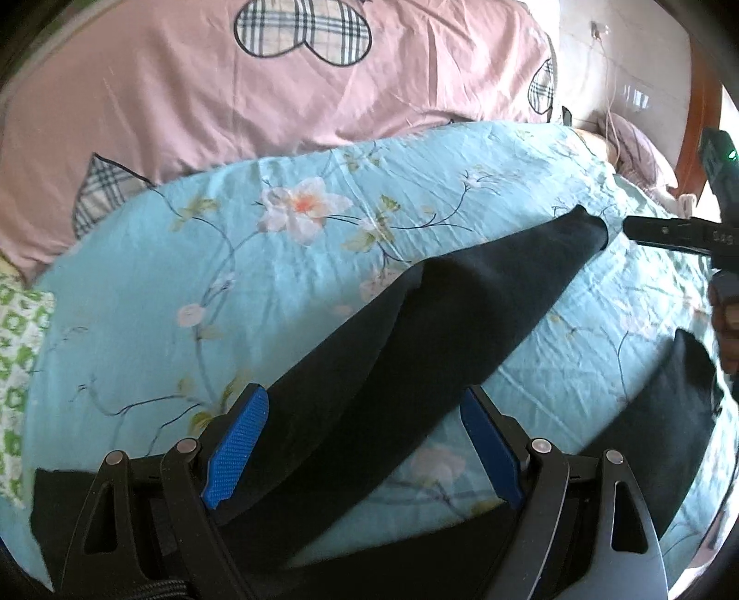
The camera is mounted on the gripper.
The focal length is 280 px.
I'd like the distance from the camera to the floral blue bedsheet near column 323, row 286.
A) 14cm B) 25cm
B)
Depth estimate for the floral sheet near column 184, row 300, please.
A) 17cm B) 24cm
B)
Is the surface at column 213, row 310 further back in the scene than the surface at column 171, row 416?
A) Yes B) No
A)
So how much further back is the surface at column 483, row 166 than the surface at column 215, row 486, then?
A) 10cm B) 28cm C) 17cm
B)
